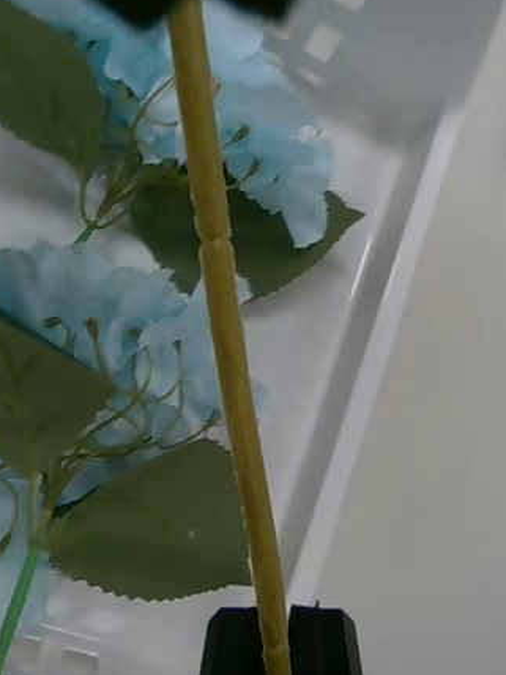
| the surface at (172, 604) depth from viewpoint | 30.0 cm |
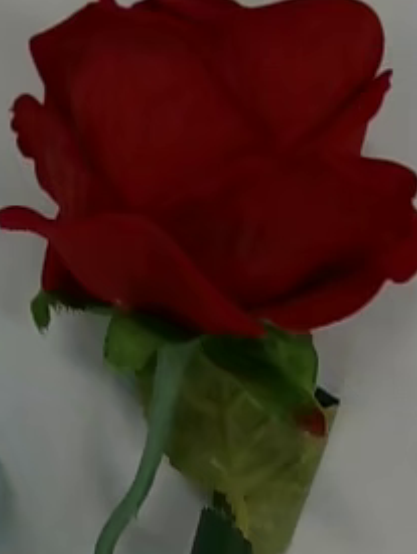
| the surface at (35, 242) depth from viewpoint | 19.7 cm |
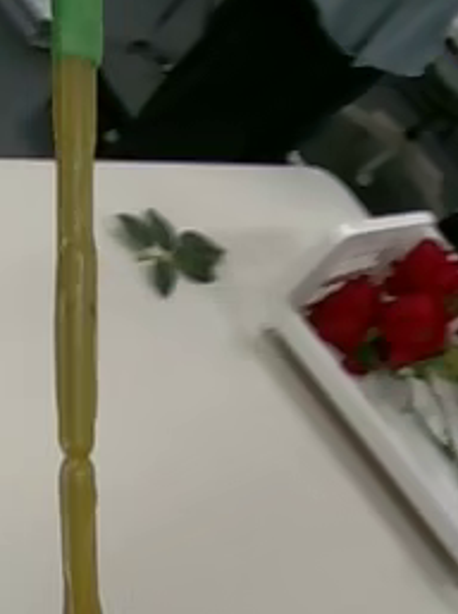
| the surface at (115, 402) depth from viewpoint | 70.6 cm |
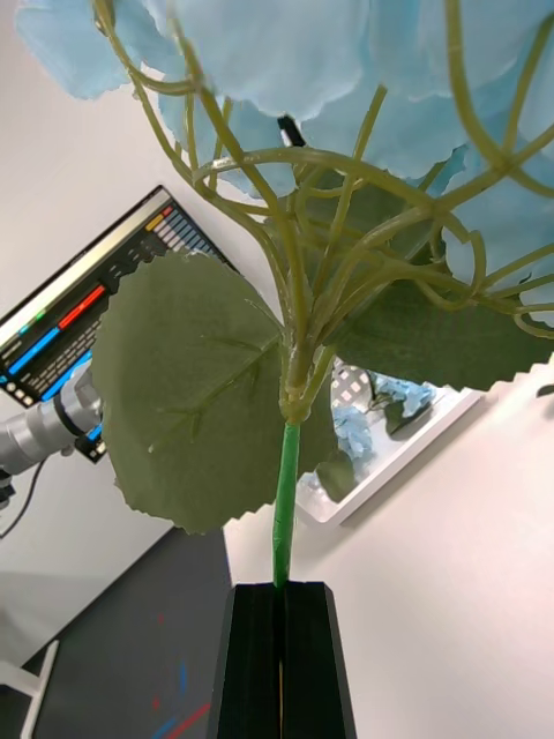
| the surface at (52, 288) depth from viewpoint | 185.9 cm |
